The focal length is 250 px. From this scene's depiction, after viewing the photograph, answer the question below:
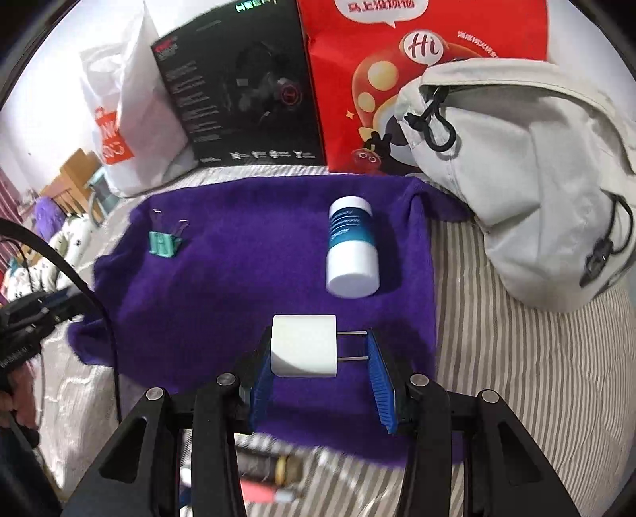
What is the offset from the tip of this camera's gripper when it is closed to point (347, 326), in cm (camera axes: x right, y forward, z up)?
(1.6, 3.8, -0.3)

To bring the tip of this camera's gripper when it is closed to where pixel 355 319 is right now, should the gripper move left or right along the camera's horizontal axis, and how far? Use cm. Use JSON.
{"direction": "right", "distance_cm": 2.2}

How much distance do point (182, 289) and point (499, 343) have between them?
0.28m

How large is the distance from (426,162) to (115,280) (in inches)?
13.03

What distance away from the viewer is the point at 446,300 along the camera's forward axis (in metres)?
0.17

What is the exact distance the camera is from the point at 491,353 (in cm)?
14.2

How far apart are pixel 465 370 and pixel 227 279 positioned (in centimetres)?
20.6

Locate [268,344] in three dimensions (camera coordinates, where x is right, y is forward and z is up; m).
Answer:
(-0.023, 0.099, -0.031)

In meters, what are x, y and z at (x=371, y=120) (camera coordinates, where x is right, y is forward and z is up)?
(0.046, 0.196, 0.142)

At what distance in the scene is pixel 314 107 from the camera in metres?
0.22

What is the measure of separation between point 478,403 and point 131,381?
0.26 meters

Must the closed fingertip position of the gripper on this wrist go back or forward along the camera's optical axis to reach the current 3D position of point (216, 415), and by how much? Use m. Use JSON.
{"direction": "back", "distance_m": 0.072}

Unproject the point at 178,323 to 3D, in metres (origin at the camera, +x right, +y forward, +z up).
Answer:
(-0.129, 0.187, -0.047)

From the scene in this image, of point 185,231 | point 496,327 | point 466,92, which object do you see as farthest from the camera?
point 185,231

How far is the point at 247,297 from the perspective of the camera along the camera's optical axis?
0.19m

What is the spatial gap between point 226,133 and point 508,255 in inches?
13.54

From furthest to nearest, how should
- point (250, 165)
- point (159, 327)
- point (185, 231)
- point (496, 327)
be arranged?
point (250, 165), point (185, 231), point (159, 327), point (496, 327)

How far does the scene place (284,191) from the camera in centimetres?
22.5

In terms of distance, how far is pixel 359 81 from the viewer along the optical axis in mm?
167

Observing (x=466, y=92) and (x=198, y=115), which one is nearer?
(x=466, y=92)

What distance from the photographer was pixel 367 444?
0.394 feet

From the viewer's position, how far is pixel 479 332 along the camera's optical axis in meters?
0.15

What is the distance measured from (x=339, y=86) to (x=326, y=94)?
18 millimetres

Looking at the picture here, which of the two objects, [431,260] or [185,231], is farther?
[185,231]

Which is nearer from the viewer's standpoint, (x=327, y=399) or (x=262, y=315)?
(x=327, y=399)

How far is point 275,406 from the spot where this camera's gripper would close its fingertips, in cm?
6.4

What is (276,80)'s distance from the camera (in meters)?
0.20
